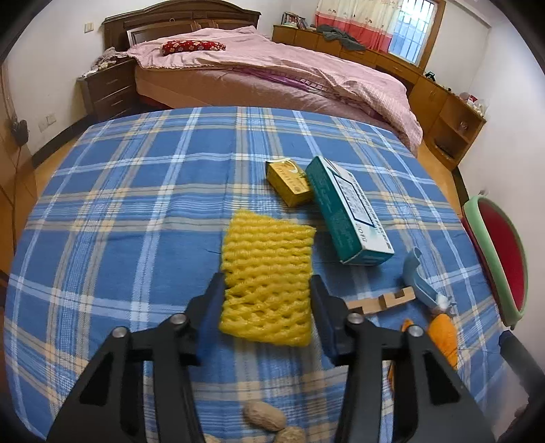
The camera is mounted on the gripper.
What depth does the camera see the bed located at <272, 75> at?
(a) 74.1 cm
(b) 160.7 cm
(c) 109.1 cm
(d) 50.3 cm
a
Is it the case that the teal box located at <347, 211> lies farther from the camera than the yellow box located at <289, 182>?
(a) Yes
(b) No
b
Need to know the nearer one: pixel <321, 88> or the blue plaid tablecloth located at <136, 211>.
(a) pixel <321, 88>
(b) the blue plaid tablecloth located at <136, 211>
b
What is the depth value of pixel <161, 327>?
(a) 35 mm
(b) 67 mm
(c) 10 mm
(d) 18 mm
b
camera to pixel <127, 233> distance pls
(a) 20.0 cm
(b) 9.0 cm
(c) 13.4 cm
c
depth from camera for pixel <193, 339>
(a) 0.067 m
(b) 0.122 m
a
